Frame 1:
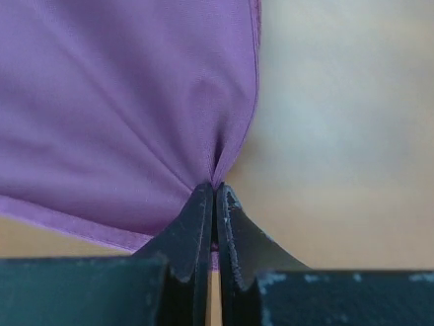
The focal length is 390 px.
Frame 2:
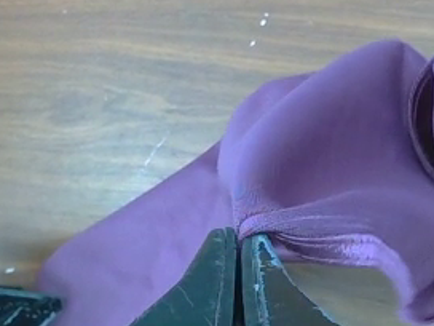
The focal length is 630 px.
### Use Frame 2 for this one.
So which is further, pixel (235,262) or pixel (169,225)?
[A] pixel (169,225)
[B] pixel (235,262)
A

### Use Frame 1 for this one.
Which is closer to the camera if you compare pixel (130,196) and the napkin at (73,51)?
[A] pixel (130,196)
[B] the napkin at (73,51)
B

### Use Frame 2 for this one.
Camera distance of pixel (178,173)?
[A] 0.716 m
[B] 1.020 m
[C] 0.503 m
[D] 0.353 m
C

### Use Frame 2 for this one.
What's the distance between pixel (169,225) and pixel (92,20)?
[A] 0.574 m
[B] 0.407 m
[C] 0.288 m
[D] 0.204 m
D

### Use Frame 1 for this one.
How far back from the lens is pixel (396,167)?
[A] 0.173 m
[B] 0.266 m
A

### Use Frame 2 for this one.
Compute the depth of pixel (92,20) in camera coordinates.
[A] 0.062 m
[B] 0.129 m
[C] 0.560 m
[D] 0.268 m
C

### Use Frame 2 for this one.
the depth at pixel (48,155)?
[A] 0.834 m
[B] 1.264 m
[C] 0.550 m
C

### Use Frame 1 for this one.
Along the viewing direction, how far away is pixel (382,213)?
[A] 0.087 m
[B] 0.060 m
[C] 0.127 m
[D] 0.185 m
D

